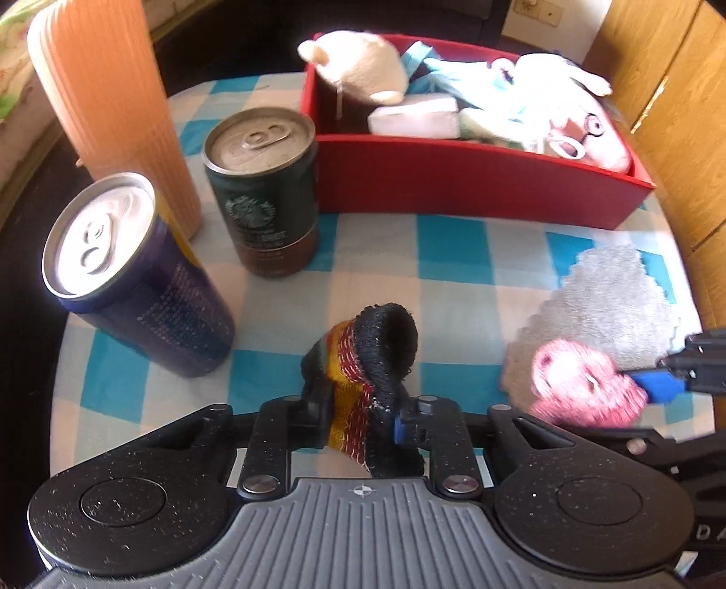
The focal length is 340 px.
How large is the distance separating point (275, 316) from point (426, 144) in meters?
0.138

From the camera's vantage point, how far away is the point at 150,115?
5.07 inches

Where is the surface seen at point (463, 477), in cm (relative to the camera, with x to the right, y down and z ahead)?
(2.1, 3.5, 6.1)

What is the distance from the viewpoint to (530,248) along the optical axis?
0.239 m

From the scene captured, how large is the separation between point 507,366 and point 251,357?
15.7 cm

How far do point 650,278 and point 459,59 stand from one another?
285mm

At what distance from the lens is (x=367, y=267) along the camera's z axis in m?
0.222

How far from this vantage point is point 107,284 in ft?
0.278

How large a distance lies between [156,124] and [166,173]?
3.3 centimetres

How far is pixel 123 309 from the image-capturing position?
0.314ft

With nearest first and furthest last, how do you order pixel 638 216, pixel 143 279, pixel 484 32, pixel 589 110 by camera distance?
pixel 143 279 → pixel 589 110 → pixel 638 216 → pixel 484 32

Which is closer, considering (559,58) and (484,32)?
(559,58)

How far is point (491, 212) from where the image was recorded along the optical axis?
9.48 inches

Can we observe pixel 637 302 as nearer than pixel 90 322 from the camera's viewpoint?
No

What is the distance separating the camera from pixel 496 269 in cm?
22.9

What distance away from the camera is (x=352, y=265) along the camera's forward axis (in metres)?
0.222

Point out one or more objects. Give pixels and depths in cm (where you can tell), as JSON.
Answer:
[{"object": "grey cloth", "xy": [608, 308], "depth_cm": 21.7}, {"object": "red box", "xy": [477, 181], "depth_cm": 21.0}, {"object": "wooden cabinet", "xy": [672, 91]}, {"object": "tall ribbed orange cylinder", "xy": [114, 104], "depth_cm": 10.5}, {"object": "checked tablecloth", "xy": [454, 254], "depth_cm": 23.1}]

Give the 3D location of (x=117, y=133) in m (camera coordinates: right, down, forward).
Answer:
(-0.119, -0.085, 0.117)
